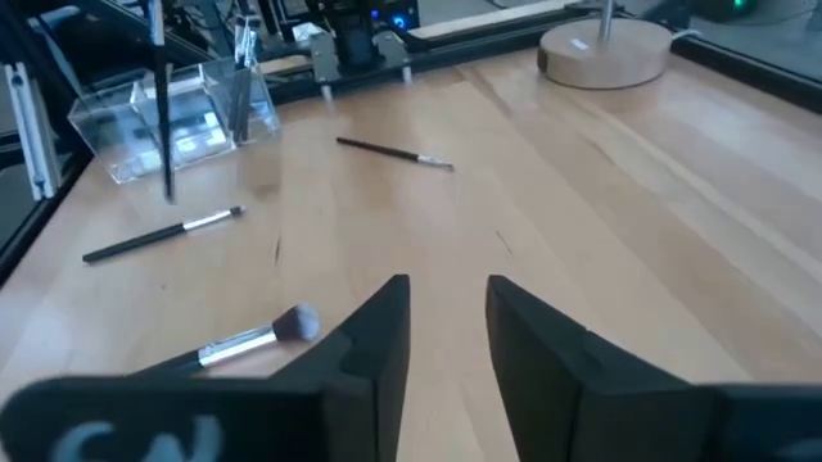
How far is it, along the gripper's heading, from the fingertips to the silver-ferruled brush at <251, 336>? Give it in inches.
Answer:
4.7 in
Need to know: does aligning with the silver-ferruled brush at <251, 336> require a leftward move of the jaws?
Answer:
yes
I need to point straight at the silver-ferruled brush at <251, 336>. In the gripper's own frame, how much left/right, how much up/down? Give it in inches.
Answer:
left 4.2 in, down 3.8 in
